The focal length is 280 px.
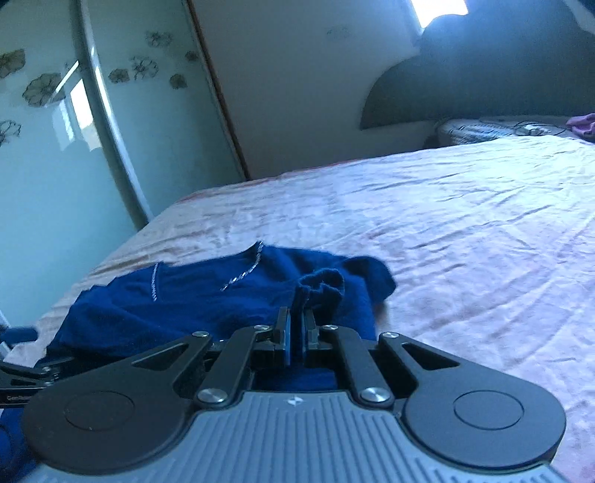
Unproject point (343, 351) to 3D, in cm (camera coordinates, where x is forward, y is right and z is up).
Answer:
(7.7, 1.4, -3.0)

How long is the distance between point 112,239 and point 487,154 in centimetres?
115.9

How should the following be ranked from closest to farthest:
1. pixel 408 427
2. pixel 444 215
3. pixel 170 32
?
pixel 408 427, pixel 444 215, pixel 170 32

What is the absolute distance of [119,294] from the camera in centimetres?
34.3

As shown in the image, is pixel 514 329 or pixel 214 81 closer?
pixel 514 329

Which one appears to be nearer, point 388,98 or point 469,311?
point 469,311

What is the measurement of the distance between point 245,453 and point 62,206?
998 mm

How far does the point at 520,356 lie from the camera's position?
124 millimetres

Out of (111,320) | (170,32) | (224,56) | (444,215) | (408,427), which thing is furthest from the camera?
(224,56)

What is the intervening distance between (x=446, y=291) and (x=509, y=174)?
1.031 feet

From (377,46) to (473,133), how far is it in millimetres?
733

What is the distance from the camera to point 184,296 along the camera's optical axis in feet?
1.01

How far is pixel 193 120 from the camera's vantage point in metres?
1.25

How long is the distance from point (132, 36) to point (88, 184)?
0.74m

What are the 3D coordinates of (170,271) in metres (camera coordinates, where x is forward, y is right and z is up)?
(0.379, -0.184, -0.034)

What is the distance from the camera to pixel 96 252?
31.21 inches

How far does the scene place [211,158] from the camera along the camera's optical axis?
1377mm

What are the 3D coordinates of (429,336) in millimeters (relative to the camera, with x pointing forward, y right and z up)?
(172, 93, -62)

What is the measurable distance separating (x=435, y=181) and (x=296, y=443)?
45.9cm

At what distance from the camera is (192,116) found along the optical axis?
4.084 feet

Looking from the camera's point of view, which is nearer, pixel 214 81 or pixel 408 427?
pixel 408 427

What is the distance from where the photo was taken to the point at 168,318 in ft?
0.76

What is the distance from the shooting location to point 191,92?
1.22 meters
